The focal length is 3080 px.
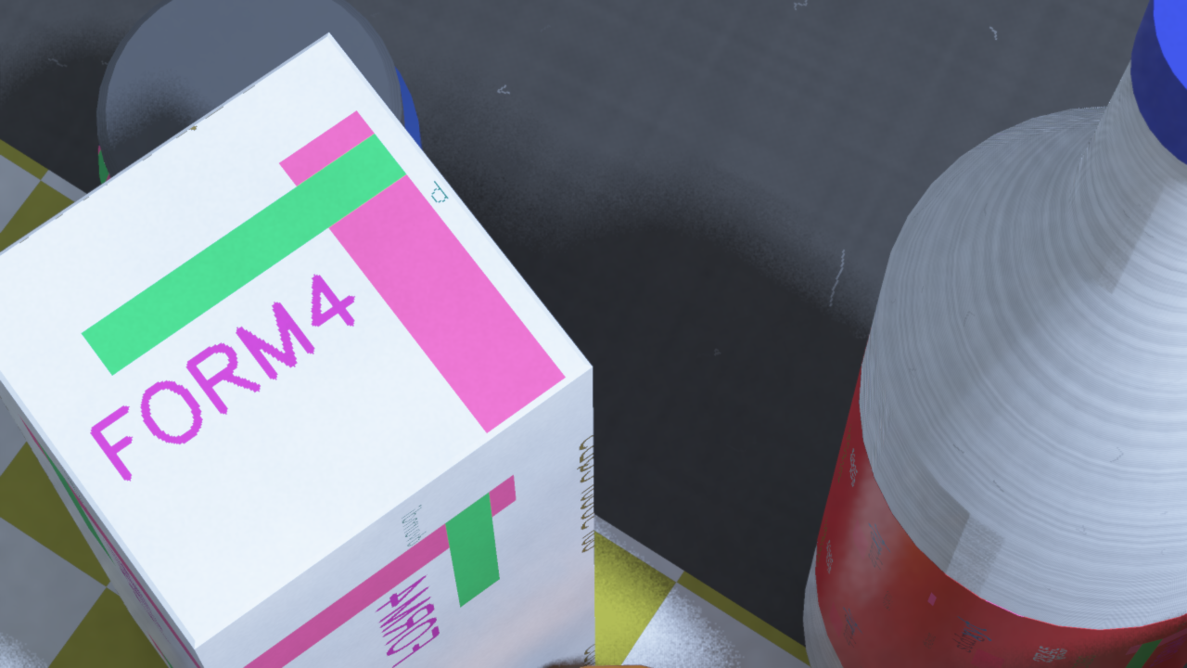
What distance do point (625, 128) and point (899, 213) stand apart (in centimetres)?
6.4

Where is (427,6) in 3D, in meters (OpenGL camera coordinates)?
(-0.037, 0.074, -0.698)

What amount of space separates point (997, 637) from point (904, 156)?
0.194 metres

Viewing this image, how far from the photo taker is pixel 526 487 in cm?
49.0

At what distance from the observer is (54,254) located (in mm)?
463

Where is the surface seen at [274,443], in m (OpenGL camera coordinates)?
(-0.047, -0.016, -0.453)

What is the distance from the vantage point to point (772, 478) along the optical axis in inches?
26.02

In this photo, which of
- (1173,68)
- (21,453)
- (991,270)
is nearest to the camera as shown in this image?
(1173,68)

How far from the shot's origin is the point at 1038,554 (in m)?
0.464

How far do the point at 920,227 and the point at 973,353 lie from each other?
3.0 centimetres

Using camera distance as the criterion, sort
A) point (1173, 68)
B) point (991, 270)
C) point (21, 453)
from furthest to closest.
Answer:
point (21, 453) → point (991, 270) → point (1173, 68)

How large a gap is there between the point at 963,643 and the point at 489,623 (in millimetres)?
85

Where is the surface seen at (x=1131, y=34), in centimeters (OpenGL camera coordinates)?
(12.1, 6.7, -69.5)

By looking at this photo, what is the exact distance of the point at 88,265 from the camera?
0.463 meters

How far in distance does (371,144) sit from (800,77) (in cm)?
23.8

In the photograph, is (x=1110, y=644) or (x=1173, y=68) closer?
(x=1173, y=68)

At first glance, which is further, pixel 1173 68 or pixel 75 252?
pixel 75 252

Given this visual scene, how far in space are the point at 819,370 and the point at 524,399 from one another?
0.726 ft

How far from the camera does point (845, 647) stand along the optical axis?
0.595m

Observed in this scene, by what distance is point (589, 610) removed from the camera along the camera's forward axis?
0.596 meters

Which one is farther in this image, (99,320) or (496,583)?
(496,583)

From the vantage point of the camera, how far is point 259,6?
573 mm

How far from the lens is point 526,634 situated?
1.894 ft
